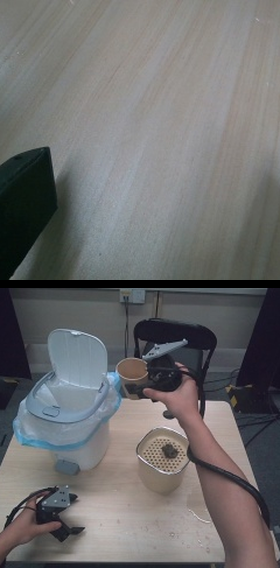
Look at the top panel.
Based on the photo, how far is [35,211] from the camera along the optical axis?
0.251 ft

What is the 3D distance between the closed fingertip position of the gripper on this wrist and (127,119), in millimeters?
26

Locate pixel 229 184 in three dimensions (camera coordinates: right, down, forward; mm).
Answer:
(35, 18, 98)

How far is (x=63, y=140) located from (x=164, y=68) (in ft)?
0.197

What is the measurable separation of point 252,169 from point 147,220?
0.047 meters

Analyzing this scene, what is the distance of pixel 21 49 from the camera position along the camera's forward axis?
0.443 ft

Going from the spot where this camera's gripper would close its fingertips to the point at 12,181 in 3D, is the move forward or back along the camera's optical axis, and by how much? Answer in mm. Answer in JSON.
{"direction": "back", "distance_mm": 45}

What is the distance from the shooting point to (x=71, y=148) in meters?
0.108

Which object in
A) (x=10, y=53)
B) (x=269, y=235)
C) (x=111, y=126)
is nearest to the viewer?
(x=269, y=235)

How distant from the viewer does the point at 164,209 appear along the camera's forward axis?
0.312ft

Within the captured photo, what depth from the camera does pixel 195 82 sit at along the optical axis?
122mm

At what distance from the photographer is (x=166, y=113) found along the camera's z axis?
0.114m

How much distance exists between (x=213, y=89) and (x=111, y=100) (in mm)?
49

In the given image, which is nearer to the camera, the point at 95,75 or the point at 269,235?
the point at 269,235

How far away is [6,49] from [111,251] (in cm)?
11.5

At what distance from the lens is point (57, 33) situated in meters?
0.140

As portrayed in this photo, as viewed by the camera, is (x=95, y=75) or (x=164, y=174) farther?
(x=95, y=75)

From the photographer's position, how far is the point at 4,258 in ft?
0.210

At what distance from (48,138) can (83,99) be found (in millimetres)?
24

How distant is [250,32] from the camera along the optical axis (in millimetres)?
137

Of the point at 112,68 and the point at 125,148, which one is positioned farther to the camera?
the point at 112,68

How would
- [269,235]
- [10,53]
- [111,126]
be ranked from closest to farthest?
1. [269,235]
2. [111,126]
3. [10,53]

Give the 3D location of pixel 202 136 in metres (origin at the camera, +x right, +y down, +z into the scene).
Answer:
(0.027, -0.001, 0.108)

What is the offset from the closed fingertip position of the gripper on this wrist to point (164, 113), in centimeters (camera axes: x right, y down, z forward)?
(-0.4, -1.8, 0.2)

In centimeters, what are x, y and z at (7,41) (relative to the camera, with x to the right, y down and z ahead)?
(-7.1, -5.3, 13.8)

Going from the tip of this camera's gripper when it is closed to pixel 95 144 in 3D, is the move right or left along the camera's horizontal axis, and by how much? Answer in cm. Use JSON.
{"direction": "left", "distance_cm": 3.4}
